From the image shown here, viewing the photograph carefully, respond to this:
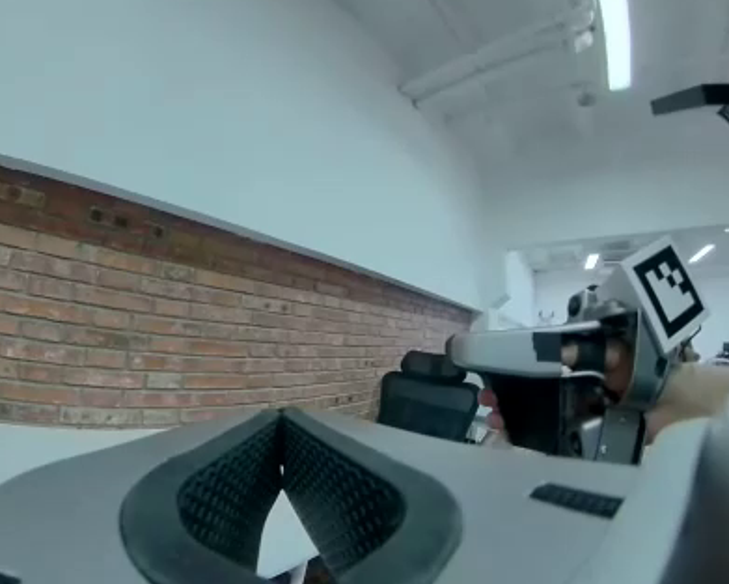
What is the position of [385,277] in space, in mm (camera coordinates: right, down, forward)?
(107, -76, 1478)

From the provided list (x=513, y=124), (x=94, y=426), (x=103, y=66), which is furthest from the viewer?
(x=513, y=124)

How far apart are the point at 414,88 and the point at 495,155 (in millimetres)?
1757

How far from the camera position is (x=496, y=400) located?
0.207 meters

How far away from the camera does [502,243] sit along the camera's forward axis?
3235 mm

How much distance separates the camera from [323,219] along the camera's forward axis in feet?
3.537

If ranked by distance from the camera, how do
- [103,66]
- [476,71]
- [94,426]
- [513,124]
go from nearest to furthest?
[103,66]
[94,426]
[476,71]
[513,124]

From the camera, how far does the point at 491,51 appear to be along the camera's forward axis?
4.945ft

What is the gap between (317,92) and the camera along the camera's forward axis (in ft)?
3.525

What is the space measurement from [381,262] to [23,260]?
1.384 m

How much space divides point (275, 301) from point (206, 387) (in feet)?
1.355

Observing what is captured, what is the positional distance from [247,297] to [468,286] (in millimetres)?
2087

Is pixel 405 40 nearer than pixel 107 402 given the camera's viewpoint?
No

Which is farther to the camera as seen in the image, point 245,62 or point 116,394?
point 245,62

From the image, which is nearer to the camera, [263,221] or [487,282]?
[263,221]

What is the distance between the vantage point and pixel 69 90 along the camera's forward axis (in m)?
0.340

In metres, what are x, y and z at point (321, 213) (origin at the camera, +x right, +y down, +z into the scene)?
(-0.159, -0.308, 1.068)

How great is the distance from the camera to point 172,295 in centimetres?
72.3

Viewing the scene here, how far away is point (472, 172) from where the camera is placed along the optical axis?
2.970 meters

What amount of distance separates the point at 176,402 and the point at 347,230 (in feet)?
3.079

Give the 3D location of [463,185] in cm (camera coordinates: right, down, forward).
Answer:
(95.9, -97.6, 260.9)

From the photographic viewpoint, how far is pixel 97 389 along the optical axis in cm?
53.2

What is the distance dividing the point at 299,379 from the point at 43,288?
983 millimetres
